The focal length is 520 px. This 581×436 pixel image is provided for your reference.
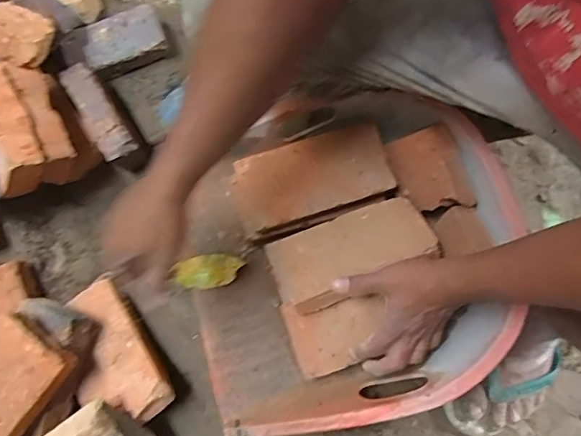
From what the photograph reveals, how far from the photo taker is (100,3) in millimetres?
794

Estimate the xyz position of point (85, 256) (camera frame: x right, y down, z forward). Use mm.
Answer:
(-300, 56, 743)

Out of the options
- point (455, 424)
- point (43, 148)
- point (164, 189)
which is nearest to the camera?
point (164, 189)

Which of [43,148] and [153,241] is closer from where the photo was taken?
[153,241]

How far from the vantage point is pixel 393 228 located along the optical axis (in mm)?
653

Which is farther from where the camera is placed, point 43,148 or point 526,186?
point 526,186

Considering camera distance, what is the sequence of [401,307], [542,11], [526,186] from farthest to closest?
[526,186]
[401,307]
[542,11]

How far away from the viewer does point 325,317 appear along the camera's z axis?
0.659 meters

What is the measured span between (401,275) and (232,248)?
0.860ft

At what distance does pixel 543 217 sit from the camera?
82.0cm

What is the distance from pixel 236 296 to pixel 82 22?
46.6cm

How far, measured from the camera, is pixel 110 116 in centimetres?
68.9

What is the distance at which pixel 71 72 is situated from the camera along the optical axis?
70.4cm

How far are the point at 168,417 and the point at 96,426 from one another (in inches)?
5.24

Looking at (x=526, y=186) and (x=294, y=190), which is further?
(x=526, y=186)

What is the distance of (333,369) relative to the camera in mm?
655

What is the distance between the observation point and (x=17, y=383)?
0.565 metres

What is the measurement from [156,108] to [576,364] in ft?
2.397

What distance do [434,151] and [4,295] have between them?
0.603 meters

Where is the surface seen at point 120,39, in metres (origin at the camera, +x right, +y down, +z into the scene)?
(-0.256, -0.267, 0.760)

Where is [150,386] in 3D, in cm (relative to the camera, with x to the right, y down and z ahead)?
(-16.9, 20.2, 61.6)

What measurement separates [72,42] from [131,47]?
88mm

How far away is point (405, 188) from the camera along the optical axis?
705 millimetres
